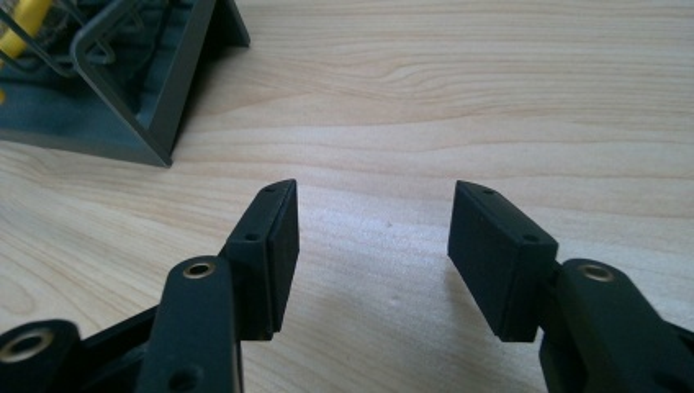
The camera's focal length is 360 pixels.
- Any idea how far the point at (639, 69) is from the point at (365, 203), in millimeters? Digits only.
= 128
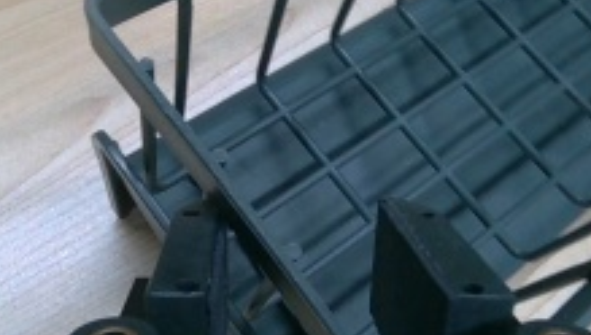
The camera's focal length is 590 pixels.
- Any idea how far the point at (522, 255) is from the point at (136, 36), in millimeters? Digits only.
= 157
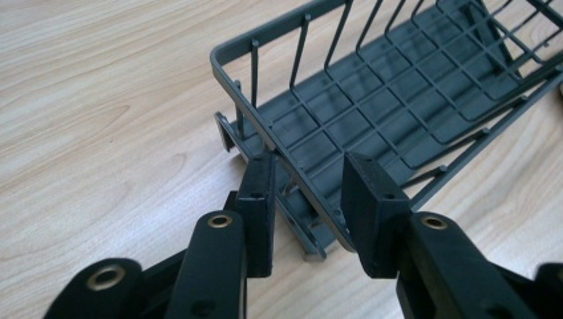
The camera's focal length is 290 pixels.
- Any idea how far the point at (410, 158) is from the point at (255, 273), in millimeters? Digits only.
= 165
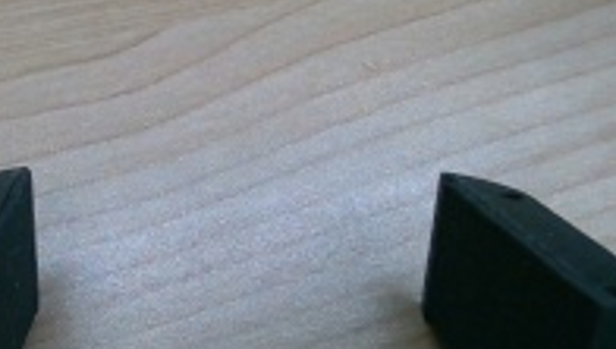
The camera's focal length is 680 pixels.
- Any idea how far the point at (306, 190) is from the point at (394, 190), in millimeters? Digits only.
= 16
